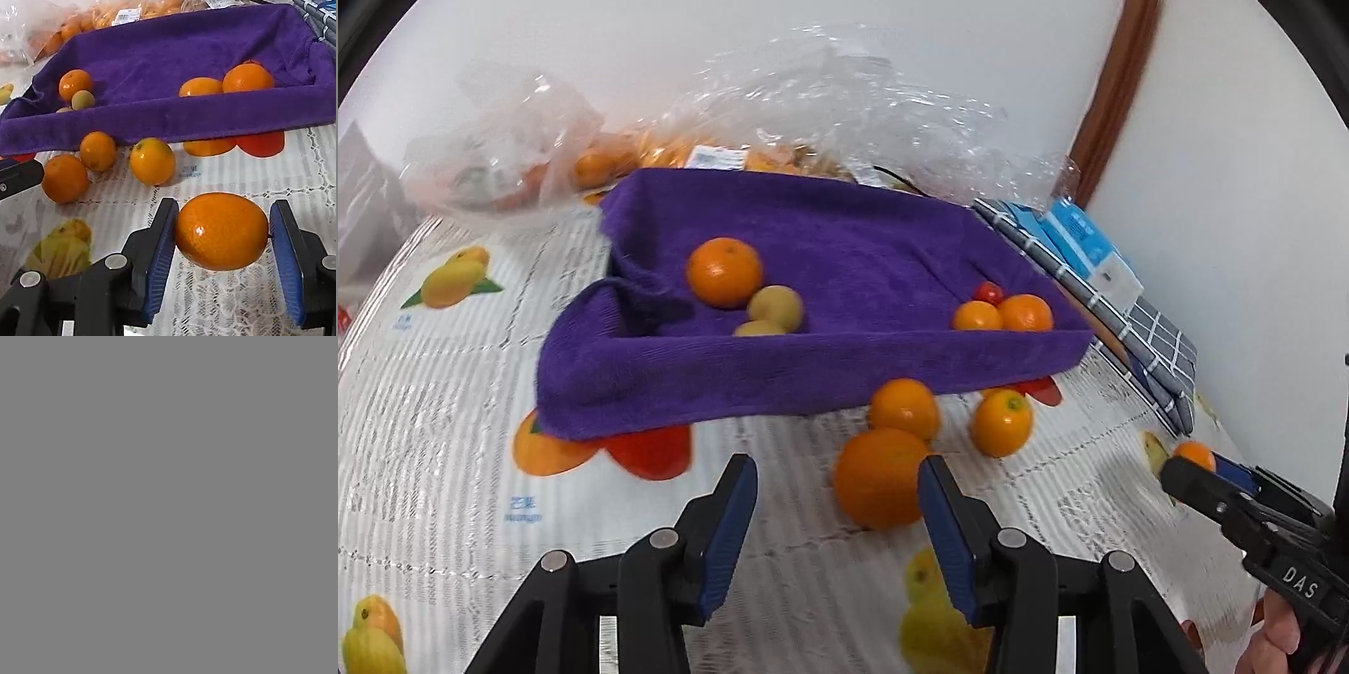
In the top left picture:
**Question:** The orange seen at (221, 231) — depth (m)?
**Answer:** ~0.103 metres.

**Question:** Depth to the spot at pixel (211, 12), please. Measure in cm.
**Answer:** ~34.6 centimetres.

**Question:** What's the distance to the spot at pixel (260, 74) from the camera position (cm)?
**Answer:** ~21.5 centimetres.

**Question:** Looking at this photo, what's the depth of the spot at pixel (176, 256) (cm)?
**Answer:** ~17.8 centimetres.

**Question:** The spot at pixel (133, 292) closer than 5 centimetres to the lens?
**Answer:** No.

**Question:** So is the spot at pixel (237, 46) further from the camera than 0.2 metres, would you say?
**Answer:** Yes.

